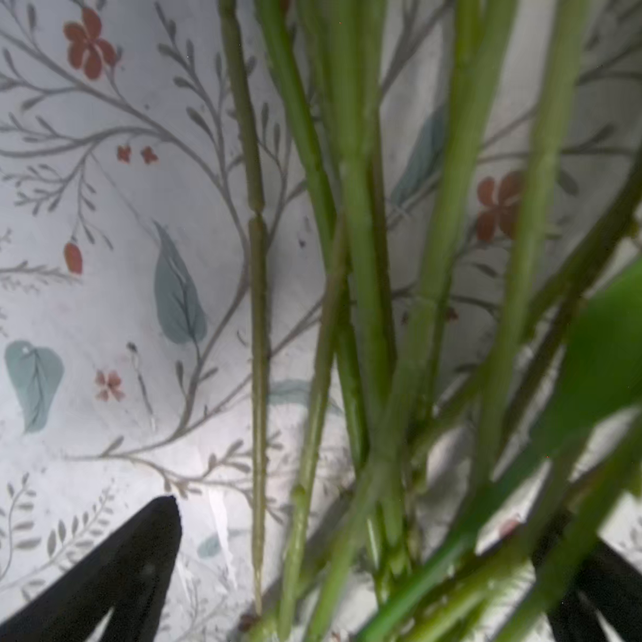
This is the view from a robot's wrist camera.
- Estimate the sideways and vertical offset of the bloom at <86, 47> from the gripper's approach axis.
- 63 mm left; 102 mm up
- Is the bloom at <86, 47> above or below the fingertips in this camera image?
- above
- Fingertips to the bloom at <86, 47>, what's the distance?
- about 127 mm
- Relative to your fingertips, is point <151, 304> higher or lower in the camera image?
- higher
